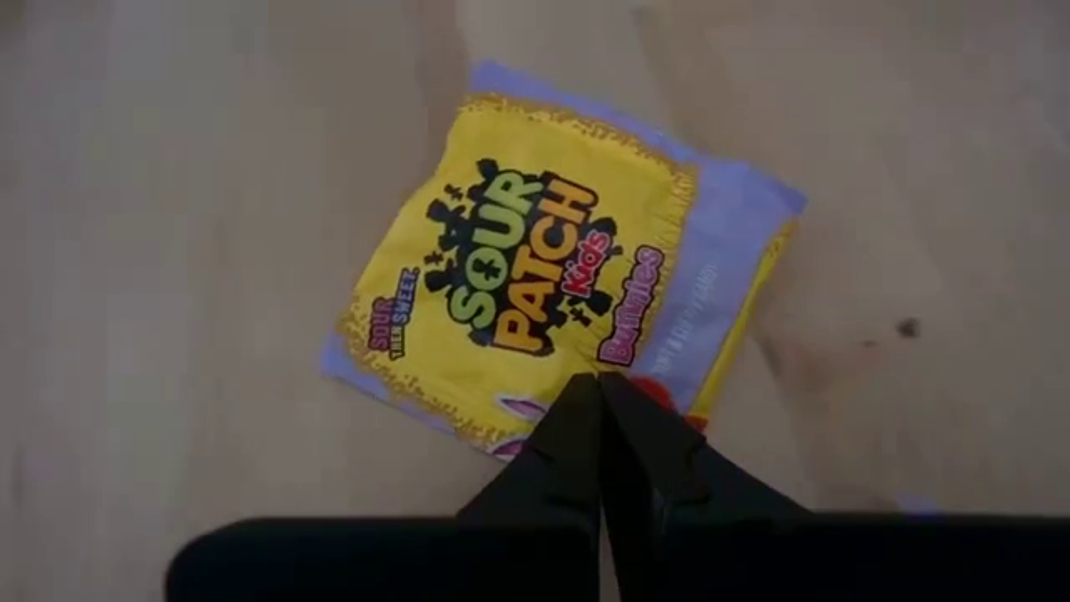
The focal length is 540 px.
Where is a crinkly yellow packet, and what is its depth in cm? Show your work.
Pixel: (574, 258)
Edge pixels: (485, 448), (635, 121)
Size in the image = sqrt((635 - 485)^2 + (448 - 121)^2) = 360 px
Real size ≈ 7.7 cm
Distance = focal length * real size / size in the image = 540 * 7.7 / 360 = 11.6 cm
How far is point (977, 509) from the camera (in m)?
0.101
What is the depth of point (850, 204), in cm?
12.3
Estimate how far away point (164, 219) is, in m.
0.123
